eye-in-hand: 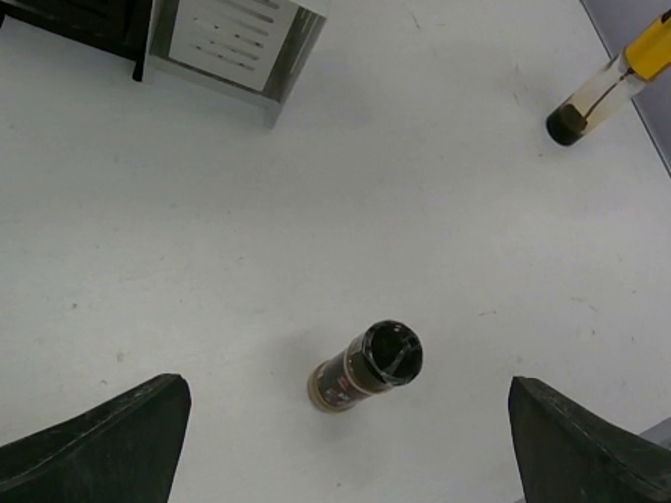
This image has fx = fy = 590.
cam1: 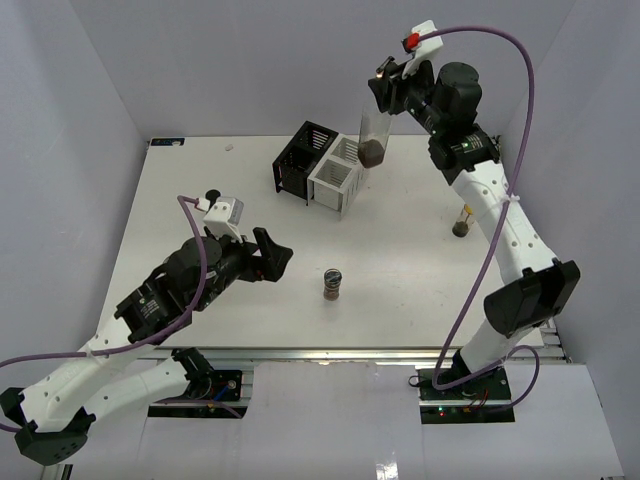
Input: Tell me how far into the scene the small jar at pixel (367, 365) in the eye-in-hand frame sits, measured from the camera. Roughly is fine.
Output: Roughly 0.35 meters
